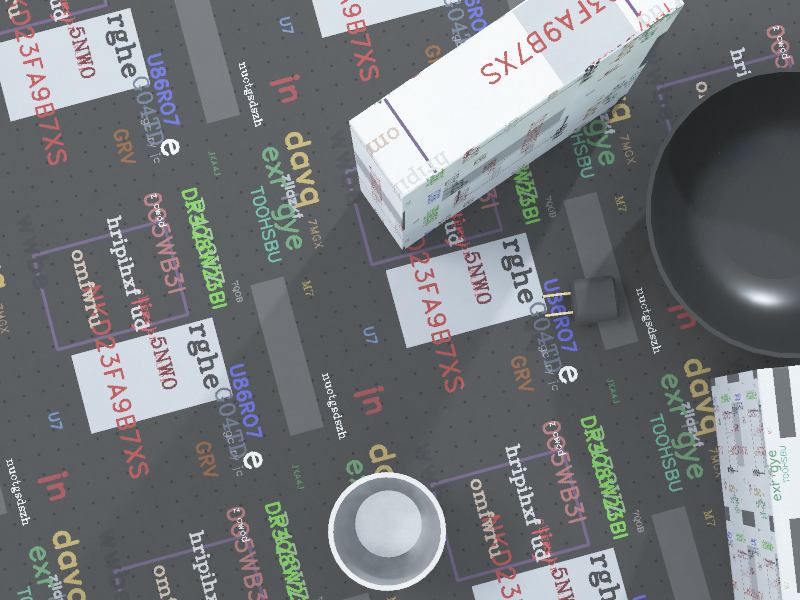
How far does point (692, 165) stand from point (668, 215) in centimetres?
3.9

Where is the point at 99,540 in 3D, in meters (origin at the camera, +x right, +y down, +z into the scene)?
(-0.197, 0.158, 1.247)

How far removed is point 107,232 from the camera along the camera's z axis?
126.2cm

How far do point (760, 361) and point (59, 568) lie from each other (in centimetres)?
48.1

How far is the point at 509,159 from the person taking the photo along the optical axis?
1.157 m

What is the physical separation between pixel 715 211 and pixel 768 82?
9.4cm

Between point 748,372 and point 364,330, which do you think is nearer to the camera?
point 748,372

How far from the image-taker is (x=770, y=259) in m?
1.256

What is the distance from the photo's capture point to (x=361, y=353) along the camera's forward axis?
1256 millimetres

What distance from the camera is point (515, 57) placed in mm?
991

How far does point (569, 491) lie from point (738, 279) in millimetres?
179

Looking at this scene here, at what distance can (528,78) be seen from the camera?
0.990 meters

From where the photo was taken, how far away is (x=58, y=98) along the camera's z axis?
4.164 feet

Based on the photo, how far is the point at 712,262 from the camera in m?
1.253

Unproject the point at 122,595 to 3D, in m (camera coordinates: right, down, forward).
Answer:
(-0.182, 0.194, 1.245)

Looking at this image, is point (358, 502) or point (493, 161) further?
point (358, 502)

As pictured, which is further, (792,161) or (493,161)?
(792,161)
